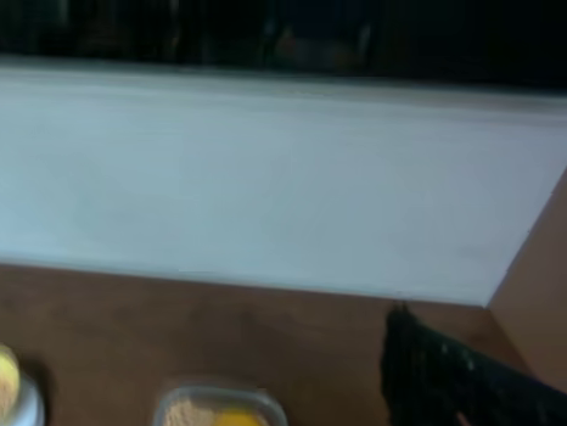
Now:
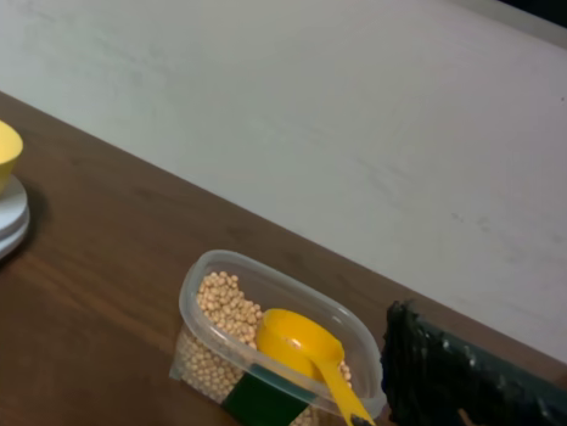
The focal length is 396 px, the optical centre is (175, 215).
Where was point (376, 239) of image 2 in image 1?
[304, 271]
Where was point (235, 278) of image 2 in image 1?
[188, 402]
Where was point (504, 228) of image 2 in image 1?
[391, 237]
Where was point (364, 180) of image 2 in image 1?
[276, 238]
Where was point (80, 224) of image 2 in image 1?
[79, 379]
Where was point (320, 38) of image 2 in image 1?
[198, 160]
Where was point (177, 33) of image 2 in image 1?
[91, 187]
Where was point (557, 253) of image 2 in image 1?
[436, 241]
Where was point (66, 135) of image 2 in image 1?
[43, 282]
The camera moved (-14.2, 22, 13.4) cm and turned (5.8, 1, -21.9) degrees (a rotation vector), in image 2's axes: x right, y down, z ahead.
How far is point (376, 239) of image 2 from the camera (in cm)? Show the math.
Same point in image 1: (304, 271)
Lens distortion: small
With the camera's turn undone = (304, 271) rotated by (-5.8, -1, 21.9) degrees = (261, 355)
Parallax in y = 355 − 239 = 116 px
Pixels from centre = 355 − 215 = 140 px
Depth = (focal length × move down − pixels from centre × move ahead) / parallax = (396 × 22 − 140 × 13.4) / 116 = (8712 − 1876) / 116 = 6836 / 116 = 58.9 cm
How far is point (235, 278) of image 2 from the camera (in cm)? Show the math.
Same point in image 1: (188, 402)
Lens distortion: small
With the camera's turn undone = (188, 402) rotated by (-5.8, -1, 21.9) degrees = (99, 442)
Parallax in y = 442 − 278 = 164 px
Pixels from centre = 442 − 215 = 227 px
Depth = (focal length × move down − pixels from centre × move ahead) / parallax = (396 × 22 − 227 × 13.4) / 164 = (8712 − 3041.8) / 164 = 5670.2 / 164 = 34.6 cm
